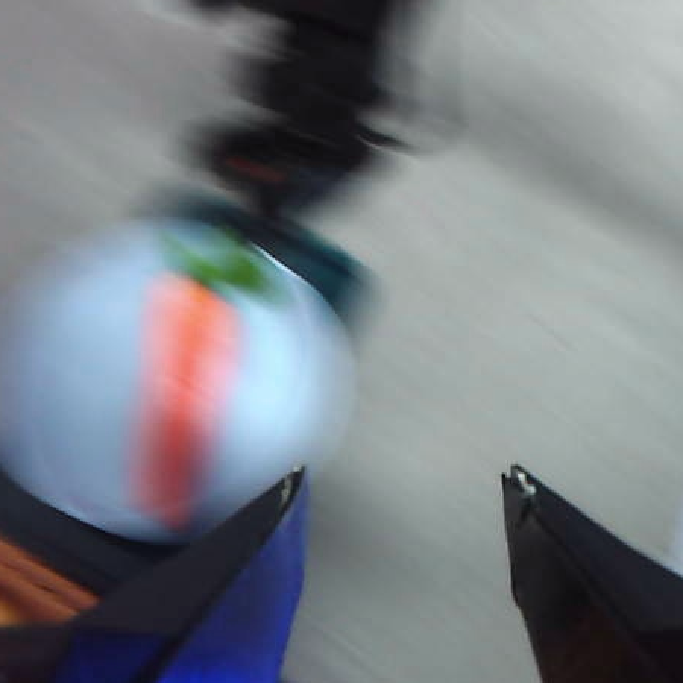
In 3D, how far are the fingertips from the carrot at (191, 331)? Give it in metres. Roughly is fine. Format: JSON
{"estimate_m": 0.38}
